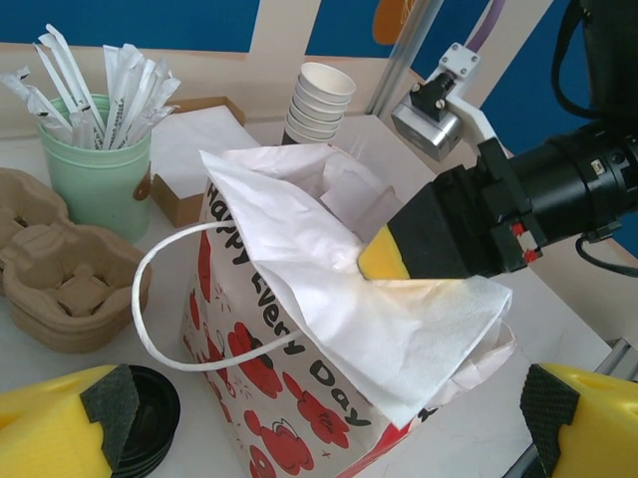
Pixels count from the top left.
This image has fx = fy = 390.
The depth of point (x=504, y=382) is 55.6 centimetres.
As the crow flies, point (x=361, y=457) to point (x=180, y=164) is 48.2 centimetres.
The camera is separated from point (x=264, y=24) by 67.8 centimetres.
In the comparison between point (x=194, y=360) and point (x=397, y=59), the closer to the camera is point (x=194, y=360).
